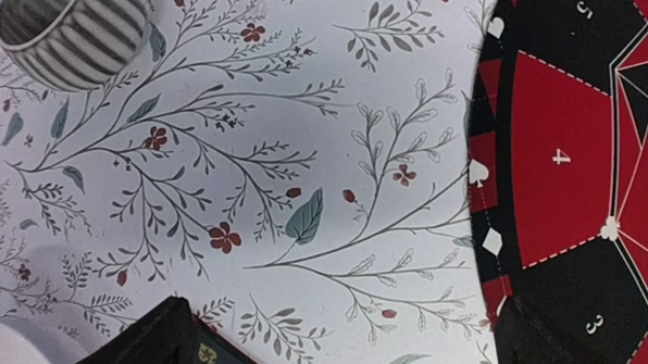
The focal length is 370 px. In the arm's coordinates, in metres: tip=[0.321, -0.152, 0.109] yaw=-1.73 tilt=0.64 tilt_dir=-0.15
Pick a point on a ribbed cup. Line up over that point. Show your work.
Ribbed cup: pixel (71, 10)
Spot straight below the gripper: (347, 266)
Gap right in the picture ~ -0.139 m
Gap up in the picture ~ 0.124 m
Picture right, in the arm's axes = (cos(yaw), sin(yaw)) = (cos(-1.73), sin(-1.73)) = (-0.159, -0.987)
Picture up, in the arm's axes = (-sin(yaw), cos(yaw)) = (0.987, -0.159)
Move = gap right * picture right + gap up * picture up = -0.139 * (-0.159, -0.987) + 0.124 * (0.987, -0.159) = (0.144, 0.117) m
New position = tip + move = (0.321, -0.152) + (0.144, 0.117) = (0.465, -0.035) m
Distance to move = sqrt(0.144**2 + 0.117**2) = 0.186 m
Lined up before moving (within 0.02 m)? 0.186 >= 0.02, so no
